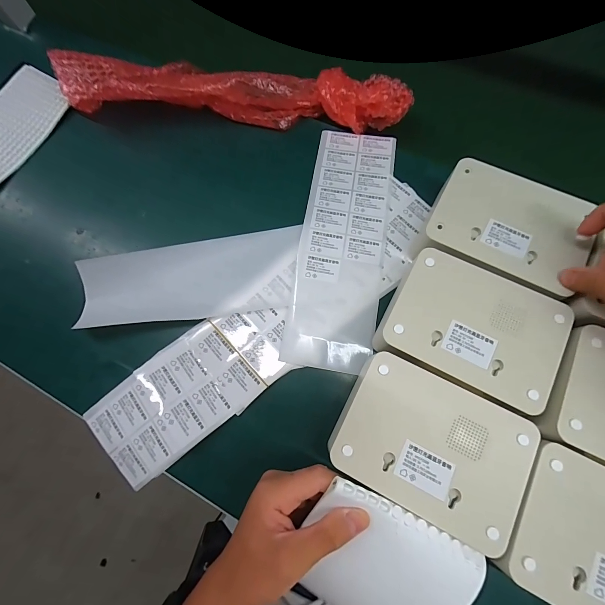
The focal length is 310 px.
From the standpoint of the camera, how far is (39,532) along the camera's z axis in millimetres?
915

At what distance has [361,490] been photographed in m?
0.225

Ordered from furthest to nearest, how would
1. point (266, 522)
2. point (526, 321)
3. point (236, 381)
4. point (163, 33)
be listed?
point (163, 33)
point (236, 381)
point (526, 321)
point (266, 522)

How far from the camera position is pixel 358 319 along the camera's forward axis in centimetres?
32.6

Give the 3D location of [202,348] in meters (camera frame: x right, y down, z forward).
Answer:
(-0.106, 0.049, 0.326)

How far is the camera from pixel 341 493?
22.2cm

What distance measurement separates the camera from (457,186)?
1.008ft

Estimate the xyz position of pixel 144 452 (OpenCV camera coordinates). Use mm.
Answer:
(-155, 147, 302)

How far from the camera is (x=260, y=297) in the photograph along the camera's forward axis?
34.0 cm

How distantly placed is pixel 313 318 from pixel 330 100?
27.0 cm

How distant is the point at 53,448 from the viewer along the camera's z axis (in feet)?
3.177

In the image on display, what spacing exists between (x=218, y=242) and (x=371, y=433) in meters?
0.251

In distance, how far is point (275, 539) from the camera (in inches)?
8.70

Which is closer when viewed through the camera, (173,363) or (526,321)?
(526,321)

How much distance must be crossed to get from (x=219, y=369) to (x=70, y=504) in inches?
40.09

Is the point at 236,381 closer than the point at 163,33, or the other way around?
the point at 236,381

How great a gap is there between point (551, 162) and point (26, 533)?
5.104 ft

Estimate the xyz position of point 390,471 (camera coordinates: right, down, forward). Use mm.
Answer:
(69, 133, 242)

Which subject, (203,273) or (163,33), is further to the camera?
(163,33)

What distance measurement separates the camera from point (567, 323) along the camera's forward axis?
10.31 inches

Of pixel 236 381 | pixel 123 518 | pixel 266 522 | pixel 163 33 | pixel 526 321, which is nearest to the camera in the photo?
pixel 266 522

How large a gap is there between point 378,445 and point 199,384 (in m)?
0.182

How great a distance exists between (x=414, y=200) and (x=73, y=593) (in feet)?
4.168
